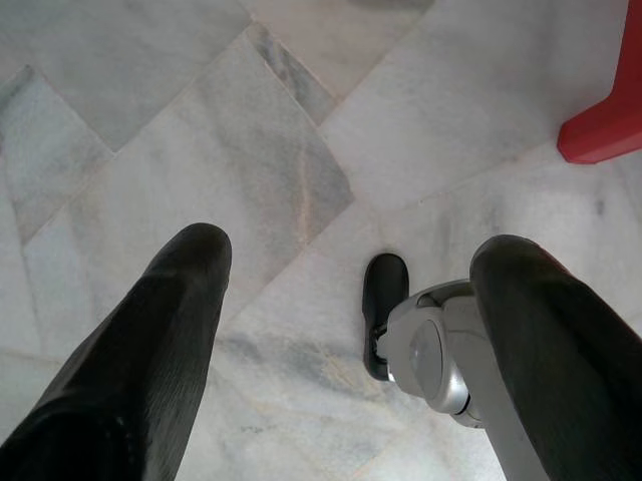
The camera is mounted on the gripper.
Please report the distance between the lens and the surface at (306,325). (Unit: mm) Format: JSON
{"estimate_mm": 653}

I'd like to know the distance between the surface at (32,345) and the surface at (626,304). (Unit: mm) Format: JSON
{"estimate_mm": 968}

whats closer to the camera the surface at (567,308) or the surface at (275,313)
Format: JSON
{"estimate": "surface at (567,308)"}

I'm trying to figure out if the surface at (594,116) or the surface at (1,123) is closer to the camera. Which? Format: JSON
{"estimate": "surface at (594,116)"}

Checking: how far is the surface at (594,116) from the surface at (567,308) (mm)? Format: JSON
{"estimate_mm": 638}

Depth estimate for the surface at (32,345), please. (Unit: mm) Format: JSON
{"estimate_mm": 671}

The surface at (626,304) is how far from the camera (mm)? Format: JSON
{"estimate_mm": 648}

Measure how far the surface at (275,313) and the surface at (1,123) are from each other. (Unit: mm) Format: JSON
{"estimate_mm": 549}

